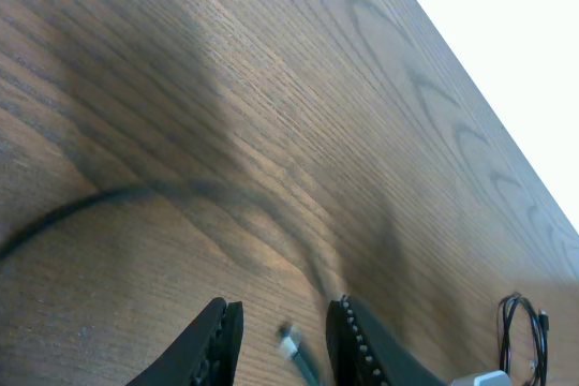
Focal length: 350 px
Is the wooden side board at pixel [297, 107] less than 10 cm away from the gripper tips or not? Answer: no
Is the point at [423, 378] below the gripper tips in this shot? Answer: yes
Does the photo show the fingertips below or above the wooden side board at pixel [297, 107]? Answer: below
